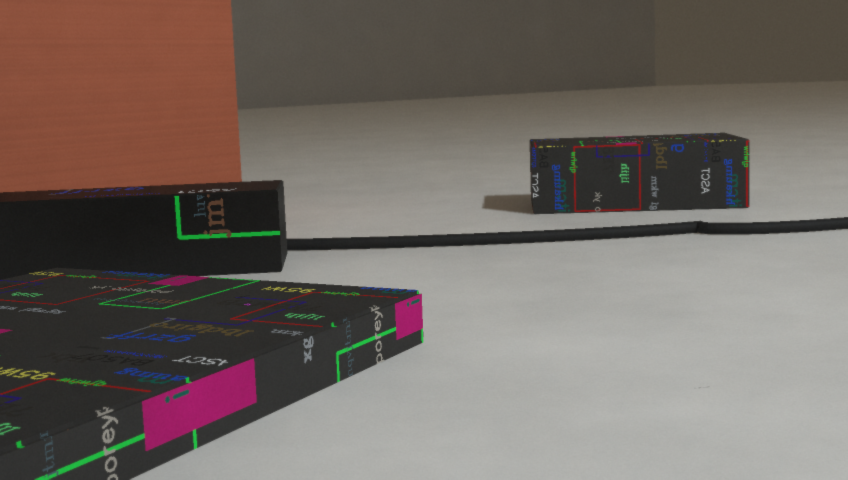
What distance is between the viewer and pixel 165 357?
26.7 centimetres

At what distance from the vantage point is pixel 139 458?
234 mm

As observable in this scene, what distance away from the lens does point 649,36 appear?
5.508 meters

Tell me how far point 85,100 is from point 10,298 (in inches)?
13.27

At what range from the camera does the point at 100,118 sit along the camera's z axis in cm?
67.5

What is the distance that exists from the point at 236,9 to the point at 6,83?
3.277 m

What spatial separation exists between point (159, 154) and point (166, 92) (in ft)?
0.129

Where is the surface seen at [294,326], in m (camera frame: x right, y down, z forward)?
(-0.034, 0.023, 0.295)

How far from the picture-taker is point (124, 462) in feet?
0.754

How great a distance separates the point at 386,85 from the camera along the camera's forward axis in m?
4.312

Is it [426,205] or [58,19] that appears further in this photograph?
[426,205]

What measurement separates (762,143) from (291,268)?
2.592 ft

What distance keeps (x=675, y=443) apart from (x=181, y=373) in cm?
10.9

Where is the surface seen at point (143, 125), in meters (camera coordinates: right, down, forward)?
(-0.173, -0.071, 0.699)

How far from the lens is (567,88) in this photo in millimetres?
5089

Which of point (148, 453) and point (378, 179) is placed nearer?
point (148, 453)

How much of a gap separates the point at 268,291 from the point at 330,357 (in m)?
0.058

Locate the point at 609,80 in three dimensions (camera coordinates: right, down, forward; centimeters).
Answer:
(86.9, -74.7, 530.6)

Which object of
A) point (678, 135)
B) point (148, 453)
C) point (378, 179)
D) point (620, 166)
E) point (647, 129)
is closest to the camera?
point (148, 453)

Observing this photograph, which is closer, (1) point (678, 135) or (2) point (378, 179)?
(1) point (678, 135)

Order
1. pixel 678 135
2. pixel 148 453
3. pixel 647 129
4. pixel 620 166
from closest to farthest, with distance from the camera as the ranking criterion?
1. pixel 148 453
2. pixel 620 166
3. pixel 678 135
4. pixel 647 129

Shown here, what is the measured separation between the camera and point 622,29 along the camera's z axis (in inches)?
210.56

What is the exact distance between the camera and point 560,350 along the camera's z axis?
0.325 m
